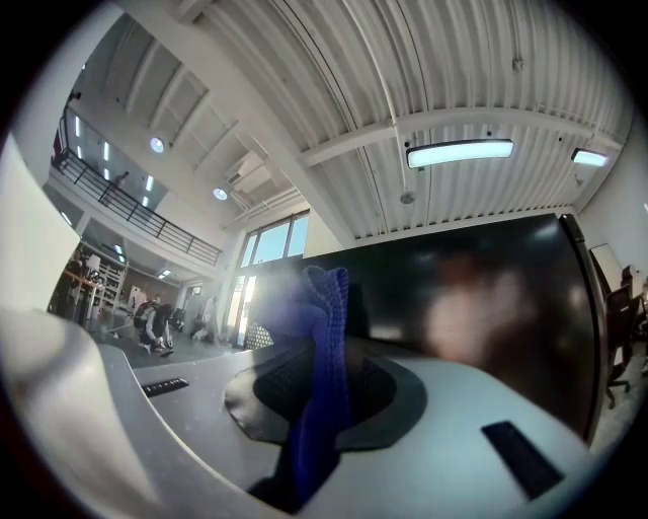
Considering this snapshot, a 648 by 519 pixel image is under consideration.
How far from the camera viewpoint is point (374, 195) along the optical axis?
6.706 ft

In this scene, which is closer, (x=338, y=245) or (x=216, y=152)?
(x=338, y=245)

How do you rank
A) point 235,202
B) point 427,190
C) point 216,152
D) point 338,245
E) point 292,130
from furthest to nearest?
1. point 235,202
2. point 216,152
3. point 338,245
4. point 427,190
5. point 292,130

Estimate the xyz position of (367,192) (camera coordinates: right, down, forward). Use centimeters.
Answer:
(53.7, -97.8, 201.2)

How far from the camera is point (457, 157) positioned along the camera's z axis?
41.50 inches

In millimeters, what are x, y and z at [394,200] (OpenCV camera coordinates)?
(985, -924, 2110)

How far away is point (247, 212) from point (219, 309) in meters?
3.710

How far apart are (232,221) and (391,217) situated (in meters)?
6.063

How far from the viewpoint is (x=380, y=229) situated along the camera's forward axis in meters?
2.783

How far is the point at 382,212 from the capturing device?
235.8 centimetres

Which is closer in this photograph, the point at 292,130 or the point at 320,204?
the point at 292,130

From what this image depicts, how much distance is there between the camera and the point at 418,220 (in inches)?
96.54

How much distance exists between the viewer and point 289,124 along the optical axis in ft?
4.003

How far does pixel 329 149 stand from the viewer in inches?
51.69

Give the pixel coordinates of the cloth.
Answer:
(319,385)

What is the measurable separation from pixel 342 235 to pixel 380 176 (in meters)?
1.131

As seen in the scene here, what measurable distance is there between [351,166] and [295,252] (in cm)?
308.2

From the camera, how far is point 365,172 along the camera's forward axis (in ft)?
5.688
